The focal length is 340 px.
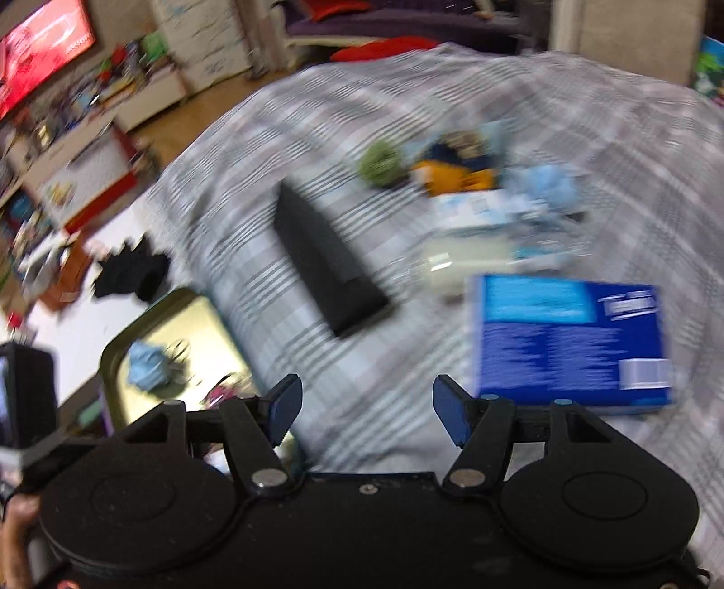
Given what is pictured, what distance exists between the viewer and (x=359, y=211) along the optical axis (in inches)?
14.57

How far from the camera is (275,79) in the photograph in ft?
6.050

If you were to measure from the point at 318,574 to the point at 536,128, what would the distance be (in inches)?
22.47

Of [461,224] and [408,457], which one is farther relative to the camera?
[461,224]

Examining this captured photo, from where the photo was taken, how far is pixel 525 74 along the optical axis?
1.578 feet

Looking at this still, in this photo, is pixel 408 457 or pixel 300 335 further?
pixel 300 335

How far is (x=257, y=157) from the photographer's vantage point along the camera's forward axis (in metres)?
0.460

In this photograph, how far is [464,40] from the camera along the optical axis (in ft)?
3.367

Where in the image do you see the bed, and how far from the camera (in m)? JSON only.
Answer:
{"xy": [453, 113], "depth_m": 0.437}

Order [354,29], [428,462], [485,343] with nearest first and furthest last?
1. [485,343]
2. [428,462]
3. [354,29]

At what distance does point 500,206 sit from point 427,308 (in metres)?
0.124

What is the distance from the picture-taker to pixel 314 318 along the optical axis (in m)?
0.307

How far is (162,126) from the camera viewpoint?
1.761 meters

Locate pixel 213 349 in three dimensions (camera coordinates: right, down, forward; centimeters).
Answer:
(-19.3, 6.1, 38.1)

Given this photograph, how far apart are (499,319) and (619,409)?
0.114m

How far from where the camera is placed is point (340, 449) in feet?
0.853

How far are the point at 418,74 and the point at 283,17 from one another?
5.771ft

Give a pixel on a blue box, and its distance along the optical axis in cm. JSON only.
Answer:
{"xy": [570, 345], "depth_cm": 18.6}

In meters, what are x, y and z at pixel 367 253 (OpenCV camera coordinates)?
(-0.004, -0.046, 0.334)
